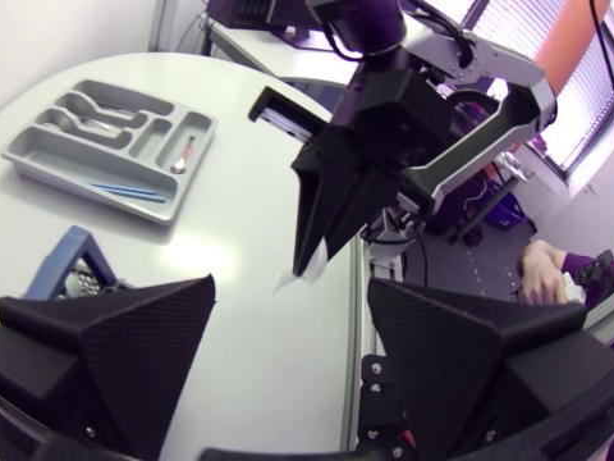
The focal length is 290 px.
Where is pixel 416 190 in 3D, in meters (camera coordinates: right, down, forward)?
(0.087, -0.031, 0.217)

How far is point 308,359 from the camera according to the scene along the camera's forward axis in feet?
1.208

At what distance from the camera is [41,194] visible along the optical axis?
12.67 inches

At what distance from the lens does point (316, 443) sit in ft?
0.978

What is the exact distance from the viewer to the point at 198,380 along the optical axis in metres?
0.296

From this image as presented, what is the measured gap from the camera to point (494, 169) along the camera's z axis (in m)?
1.625

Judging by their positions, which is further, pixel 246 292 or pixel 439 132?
pixel 246 292

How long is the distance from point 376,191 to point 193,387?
0.294 meters

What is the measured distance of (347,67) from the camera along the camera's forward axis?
121.9 cm

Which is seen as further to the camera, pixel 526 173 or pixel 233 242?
pixel 526 173

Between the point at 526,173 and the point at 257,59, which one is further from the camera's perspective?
the point at 526,173

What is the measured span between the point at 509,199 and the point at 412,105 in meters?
3.092

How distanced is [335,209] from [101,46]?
105.2 cm

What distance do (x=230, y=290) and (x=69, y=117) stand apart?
17.56 inches

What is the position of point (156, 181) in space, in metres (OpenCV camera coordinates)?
(-0.240, -0.076, 0.415)

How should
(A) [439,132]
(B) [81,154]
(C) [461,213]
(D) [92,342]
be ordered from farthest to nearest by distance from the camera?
(C) [461,213], (B) [81,154], (A) [439,132], (D) [92,342]

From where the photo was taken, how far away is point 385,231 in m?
0.444

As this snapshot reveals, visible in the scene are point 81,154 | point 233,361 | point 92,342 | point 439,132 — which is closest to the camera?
point 92,342

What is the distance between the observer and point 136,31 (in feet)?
2.630

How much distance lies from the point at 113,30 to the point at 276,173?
855mm

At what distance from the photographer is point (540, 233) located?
9.321 ft

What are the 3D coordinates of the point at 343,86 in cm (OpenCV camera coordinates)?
(15.2, -57.1, 105.1)

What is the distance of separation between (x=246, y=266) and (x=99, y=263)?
253mm
